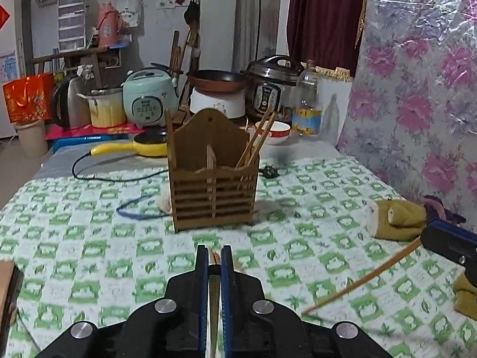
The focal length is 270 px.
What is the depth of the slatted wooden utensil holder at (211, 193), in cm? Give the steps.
Real size: about 20.1 cm
Edges: (209, 108), (218, 225)
Size in pixels = sqrt((218 - 209)^2 + (225 - 108)^2) = 117 px
Depth = focal length * real size / size in pixels = 270 * 20.1 / 117 = 46.4 cm
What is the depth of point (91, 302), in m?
0.31
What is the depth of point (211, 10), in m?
1.97
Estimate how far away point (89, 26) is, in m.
1.84
